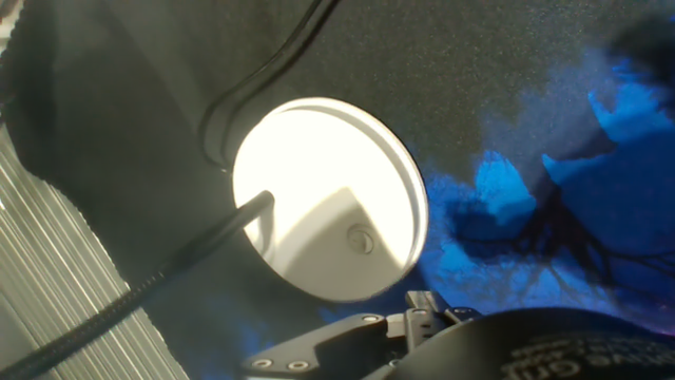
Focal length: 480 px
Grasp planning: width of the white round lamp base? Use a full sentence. To fit around the white round lamp base, the fingers should spread 5.5 in.
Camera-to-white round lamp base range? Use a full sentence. In this image, the depth of the white round lamp base is roughly 12.1 in.
